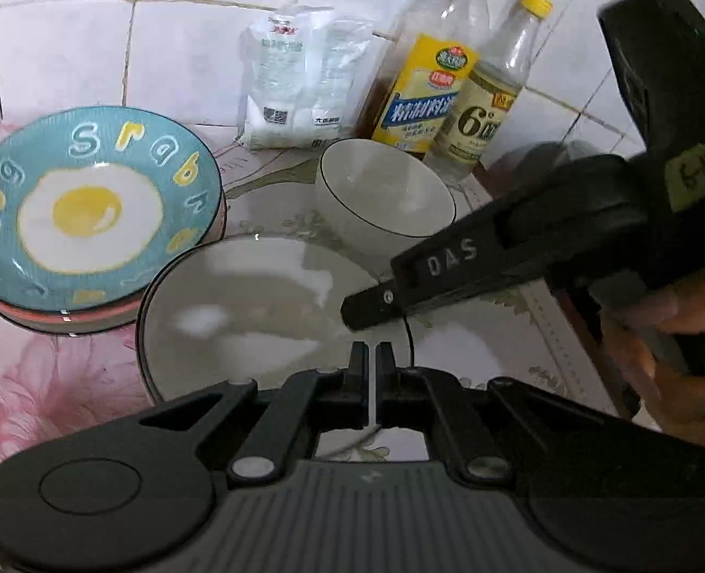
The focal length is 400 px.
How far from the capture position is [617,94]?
484 millimetres

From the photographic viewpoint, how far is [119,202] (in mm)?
250

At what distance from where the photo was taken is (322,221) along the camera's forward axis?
342 mm

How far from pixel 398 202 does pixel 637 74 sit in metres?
0.28

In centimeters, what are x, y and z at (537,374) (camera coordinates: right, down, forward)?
(16.2, 8.0, 32.2)

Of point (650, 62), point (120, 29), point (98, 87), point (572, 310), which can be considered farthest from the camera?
point (572, 310)

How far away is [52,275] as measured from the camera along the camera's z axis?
0.652 feet

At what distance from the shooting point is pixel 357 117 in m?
0.41

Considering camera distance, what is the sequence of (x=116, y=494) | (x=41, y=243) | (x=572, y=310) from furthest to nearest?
(x=572, y=310), (x=41, y=243), (x=116, y=494)

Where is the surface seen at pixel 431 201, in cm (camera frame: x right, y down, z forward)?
(6.9, -7.4, 34.4)

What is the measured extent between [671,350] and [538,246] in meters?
0.07

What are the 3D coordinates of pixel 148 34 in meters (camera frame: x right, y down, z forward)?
(-0.191, -0.226, 0.278)

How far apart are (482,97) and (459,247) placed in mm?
350

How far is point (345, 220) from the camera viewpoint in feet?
0.93

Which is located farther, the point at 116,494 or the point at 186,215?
the point at 186,215

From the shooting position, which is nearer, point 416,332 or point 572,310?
point 416,332

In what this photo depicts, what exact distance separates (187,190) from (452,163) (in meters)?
0.31

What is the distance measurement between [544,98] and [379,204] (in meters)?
0.32

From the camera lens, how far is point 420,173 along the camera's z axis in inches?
13.83

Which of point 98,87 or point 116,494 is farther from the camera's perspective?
point 98,87

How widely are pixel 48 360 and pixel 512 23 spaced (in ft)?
1.66

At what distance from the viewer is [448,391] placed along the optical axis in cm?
9.1

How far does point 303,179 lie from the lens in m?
0.37
